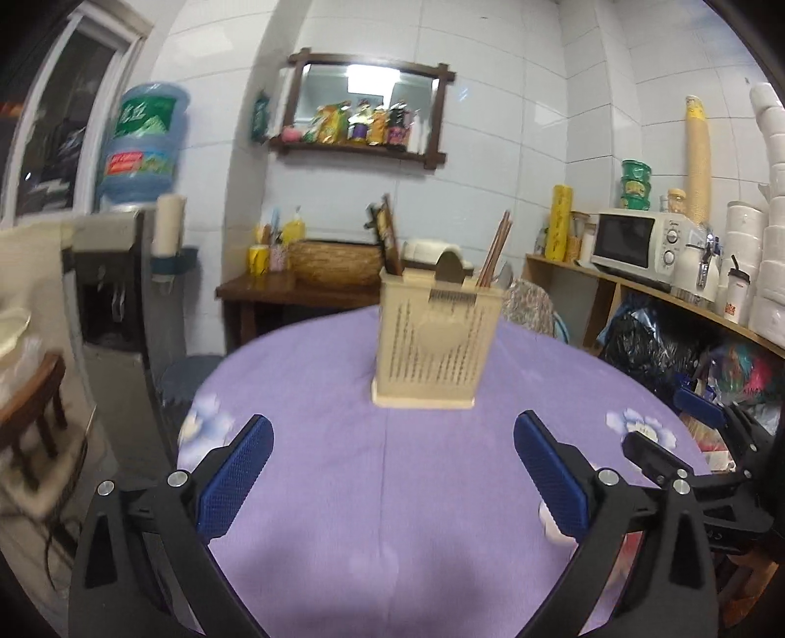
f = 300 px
[request] With the cream perforated utensil holder at column 437, row 329 as the destination, does the microwave at column 636, row 244 travel closer to the camera or farther from the camera?
[reply] closer
[request] Would a finger opening of 18 centimeters be wide enough for the cream perforated utensil holder at column 437, row 329? (yes/no)
[reply] yes
[request] Tell me whether the microwave at column 636, row 244 is left or right of the cream perforated utensil holder at column 437, row 329 in the image.
[reply] right
